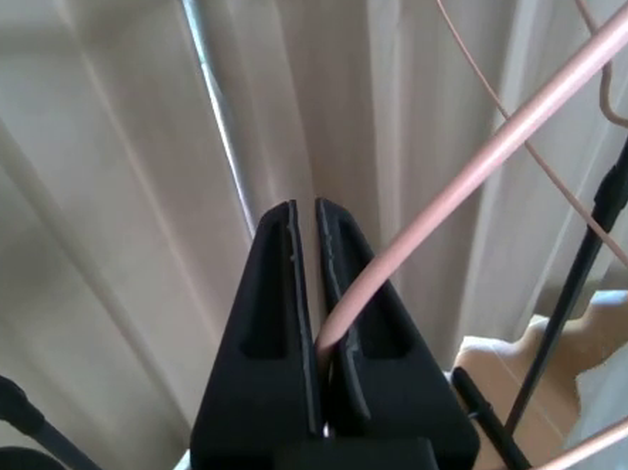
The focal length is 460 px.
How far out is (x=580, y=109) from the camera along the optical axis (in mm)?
696

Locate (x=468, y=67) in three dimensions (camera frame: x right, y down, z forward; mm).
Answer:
(202, -222, 632)

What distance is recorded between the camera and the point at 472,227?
33.77 inches

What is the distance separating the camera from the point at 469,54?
61.3 centimetres

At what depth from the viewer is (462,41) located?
0.601 meters

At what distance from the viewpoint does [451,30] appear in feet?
1.918

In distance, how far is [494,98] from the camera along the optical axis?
2.169 ft

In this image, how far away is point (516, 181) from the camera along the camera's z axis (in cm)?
79.0

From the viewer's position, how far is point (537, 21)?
23.50 inches

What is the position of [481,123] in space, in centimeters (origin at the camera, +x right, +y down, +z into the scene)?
(23.9, -16.1, 69.3)

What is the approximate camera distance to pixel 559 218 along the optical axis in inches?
33.44

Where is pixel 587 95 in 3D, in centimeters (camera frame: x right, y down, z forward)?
(38.3, -19.7, 68.7)
